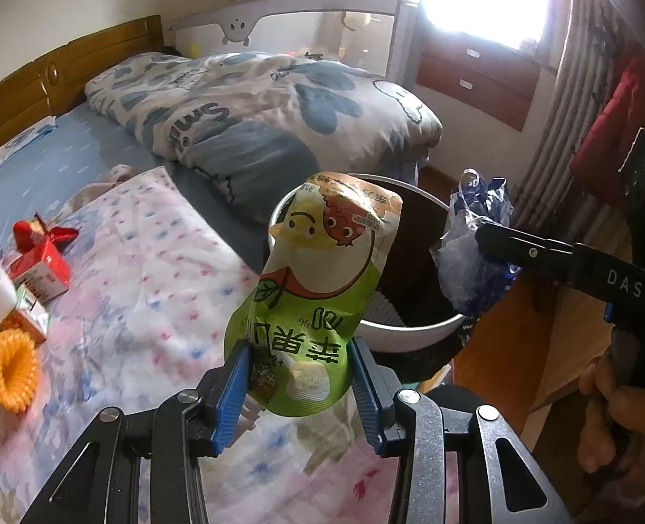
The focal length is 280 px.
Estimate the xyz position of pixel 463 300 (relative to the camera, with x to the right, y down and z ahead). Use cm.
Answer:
(8.6, 2.2, 15.2)

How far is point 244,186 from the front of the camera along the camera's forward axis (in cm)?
36.3

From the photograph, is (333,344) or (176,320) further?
(176,320)

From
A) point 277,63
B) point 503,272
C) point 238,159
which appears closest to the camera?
point 503,272

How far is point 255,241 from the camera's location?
38.8 centimetres

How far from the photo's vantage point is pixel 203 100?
39.2 cm

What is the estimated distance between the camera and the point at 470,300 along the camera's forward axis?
149 mm

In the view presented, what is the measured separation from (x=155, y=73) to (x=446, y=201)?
5.521 feet

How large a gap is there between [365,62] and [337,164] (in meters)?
0.641

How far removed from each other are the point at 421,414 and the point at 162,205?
1.035 ft

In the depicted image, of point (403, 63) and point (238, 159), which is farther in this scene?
point (403, 63)

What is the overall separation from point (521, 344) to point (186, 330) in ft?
3.956

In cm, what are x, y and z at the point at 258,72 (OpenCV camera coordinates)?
(-15.8, -51.5, 60.4)

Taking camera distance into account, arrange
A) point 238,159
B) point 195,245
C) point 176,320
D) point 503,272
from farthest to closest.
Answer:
point 238,159 > point 195,245 > point 176,320 > point 503,272

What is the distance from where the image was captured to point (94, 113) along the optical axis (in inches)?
35.63

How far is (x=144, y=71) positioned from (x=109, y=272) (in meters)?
1.644

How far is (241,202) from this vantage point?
0.376 meters

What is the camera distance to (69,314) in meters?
0.166

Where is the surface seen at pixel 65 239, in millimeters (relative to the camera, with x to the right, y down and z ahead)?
(-284, -30, 207)

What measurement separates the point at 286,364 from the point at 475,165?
1616 millimetres

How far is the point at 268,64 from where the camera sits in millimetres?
634

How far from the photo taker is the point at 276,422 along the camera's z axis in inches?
5.54

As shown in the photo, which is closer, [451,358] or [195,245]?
[451,358]
